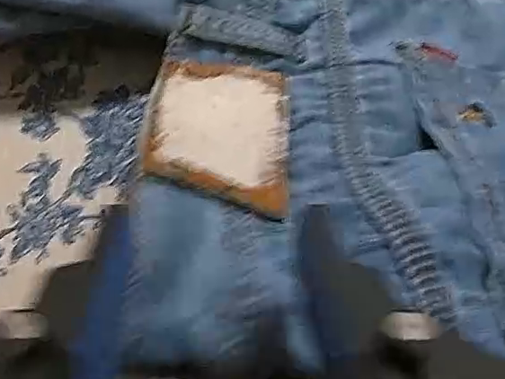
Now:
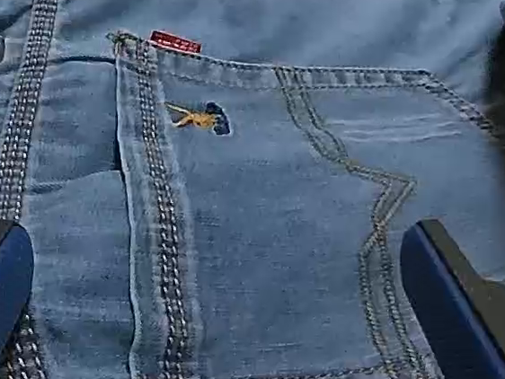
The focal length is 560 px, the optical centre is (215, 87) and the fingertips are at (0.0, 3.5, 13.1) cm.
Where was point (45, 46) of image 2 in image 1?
[344, 49]
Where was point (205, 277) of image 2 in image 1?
out of view
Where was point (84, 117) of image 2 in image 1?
[398, 109]
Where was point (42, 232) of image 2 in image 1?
[415, 193]
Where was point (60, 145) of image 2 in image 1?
[386, 130]
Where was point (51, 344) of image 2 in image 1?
[445, 272]
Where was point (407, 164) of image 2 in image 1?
out of view
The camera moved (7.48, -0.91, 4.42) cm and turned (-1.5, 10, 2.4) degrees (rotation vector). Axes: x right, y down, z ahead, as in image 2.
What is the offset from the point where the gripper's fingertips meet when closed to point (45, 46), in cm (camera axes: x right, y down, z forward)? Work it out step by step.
Match in image 1: (344, 49)
Lens distortion: small
Without the rotation = (344, 49) rotated by (1.5, -10, -2.4) degrees = (242, 32)
Disparity in x = 242 - 45 = 197 px
Pixels from centre = 242 - 215 = 27 px
Depth = (focal length * move right - pixels from centre * move ahead) / disparity = (560 * 7.48 - 27 * 4.42) / 197 = (4188.8 - 119.34) / 197 = 4069.46 / 197 = 20.7 cm
Right of the camera: about -6.5 cm
Down from the camera: about -1.6 cm
Offset = (right, down, depth) - fingertips = (-6.5, -1.6, 20.7) - (0.0, 3.5, 13.1) = (-6.5, -5.1, 7.6) cm
If I closed now, would that point be between the fingertips? no
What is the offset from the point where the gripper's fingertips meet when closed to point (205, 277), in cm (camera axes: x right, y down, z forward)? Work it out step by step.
Match in image 1: out of view, so can't triangulate
Depth by eye: about 13.8 cm
Right of the camera: about -0.2 cm
Down from the camera: about 4.9 cm
Offset = (right, down, depth) - fingertips = (-0.2, 4.9, 13.8) - (0.0, 3.5, 13.1) = (-0.2, 1.4, 0.7) cm
If I closed now, would that point be between the fingertips? maybe
